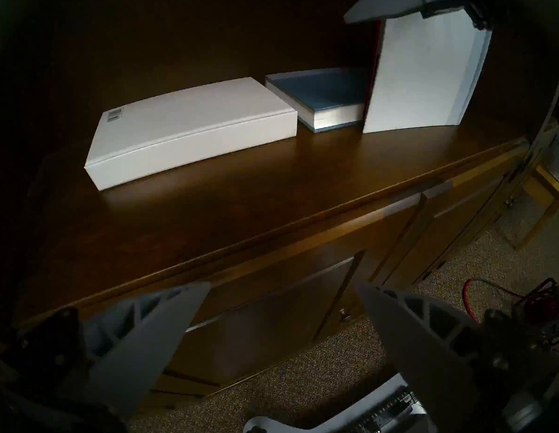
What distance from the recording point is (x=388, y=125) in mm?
297

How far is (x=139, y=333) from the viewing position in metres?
0.07

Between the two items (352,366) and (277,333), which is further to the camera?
(352,366)

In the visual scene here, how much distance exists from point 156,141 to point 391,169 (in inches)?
9.97

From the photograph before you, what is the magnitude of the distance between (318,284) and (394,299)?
0.21 metres

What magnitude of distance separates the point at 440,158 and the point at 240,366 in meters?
0.52

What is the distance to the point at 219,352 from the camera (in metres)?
0.31

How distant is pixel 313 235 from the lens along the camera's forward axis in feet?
0.64

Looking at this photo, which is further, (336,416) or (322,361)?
(322,361)

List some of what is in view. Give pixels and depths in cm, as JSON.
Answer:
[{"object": "blue book", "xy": [319, 94], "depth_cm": 30.7}]

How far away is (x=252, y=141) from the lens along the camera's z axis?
266mm

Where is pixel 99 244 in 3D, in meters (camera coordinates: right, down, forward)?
(-0.155, 0.024, 0.177)

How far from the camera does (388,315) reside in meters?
0.08

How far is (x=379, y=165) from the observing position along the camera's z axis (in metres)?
0.25

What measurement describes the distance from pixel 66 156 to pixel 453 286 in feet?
4.46

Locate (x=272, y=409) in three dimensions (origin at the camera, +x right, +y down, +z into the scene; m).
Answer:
(-0.026, 0.637, 0.662)

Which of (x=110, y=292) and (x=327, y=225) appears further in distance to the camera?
(x=327, y=225)

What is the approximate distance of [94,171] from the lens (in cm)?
20.4
